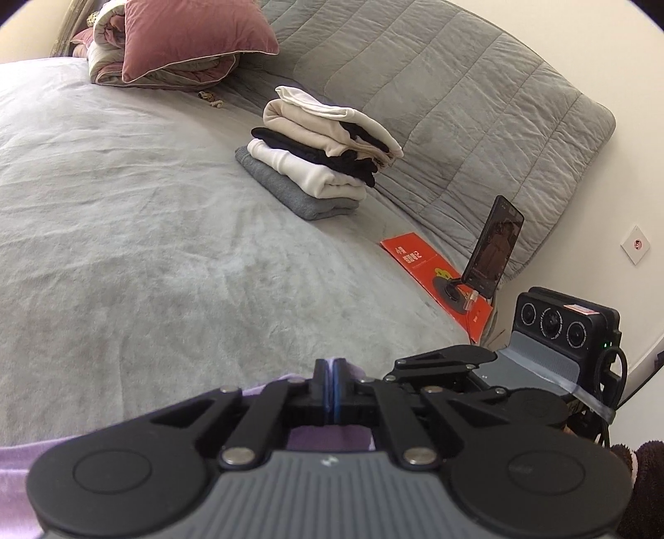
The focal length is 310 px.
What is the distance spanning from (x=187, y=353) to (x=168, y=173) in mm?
288

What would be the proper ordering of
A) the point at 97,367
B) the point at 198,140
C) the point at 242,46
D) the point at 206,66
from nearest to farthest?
1. the point at 97,367
2. the point at 198,140
3. the point at 242,46
4. the point at 206,66

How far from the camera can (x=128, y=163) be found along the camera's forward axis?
330 millimetres

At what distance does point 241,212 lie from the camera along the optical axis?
1.249 ft

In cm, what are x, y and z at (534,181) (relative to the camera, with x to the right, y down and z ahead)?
(47.3, -25.8, 57.0)

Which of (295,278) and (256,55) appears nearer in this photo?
(295,278)

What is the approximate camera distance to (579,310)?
15.8 centimetres

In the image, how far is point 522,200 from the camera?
1.913ft

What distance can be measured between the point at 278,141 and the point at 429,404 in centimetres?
47.7

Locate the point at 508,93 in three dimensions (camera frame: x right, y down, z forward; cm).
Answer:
(45.3, -50.4, 56.6)

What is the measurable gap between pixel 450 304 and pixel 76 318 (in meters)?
0.50

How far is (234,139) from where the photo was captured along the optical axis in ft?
1.84

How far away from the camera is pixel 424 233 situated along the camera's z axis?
66.2 centimetres

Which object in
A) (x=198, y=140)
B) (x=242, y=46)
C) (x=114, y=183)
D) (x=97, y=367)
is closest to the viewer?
(x=97, y=367)

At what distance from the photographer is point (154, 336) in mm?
191

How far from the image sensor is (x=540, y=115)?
1.780 feet

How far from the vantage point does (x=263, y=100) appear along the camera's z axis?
2.705 feet

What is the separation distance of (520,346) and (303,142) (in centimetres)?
40.7

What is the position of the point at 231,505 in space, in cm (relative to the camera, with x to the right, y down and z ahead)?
(-1.7, 3.7, 4.2)

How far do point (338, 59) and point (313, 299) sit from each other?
0.76 meters

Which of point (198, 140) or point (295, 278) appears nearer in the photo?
point (295, 278)

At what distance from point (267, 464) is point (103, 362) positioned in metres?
0.17

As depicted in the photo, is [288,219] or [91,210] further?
[288,219]
